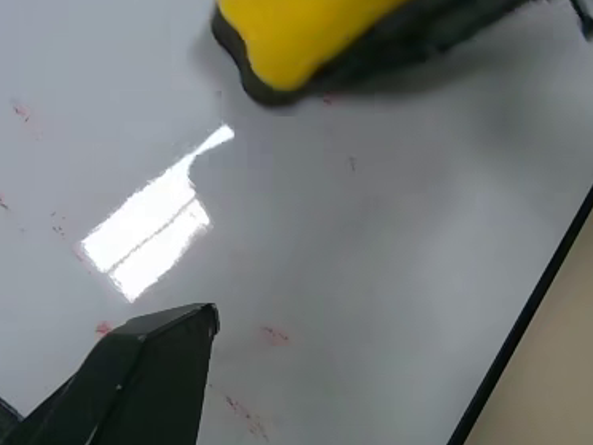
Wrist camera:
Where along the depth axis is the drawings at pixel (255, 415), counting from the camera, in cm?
15.5 centimeters.

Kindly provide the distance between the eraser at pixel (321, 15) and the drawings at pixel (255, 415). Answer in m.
0.112 meters.

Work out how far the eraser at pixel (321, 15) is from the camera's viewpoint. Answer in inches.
7.3 inches.

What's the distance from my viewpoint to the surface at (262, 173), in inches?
7.3 inches.

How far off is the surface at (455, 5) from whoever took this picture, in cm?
18.1 centimeters.

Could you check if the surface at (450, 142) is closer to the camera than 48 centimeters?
Yes.

